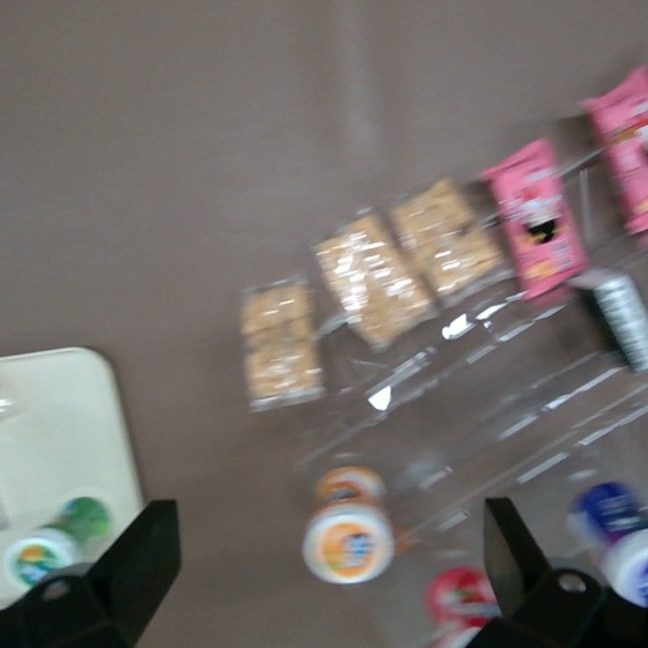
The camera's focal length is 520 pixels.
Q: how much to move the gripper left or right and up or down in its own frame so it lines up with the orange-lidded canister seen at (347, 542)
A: 0.6 cm left and 12.5 cm down
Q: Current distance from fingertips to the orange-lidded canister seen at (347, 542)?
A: Approximately 23.1 cm
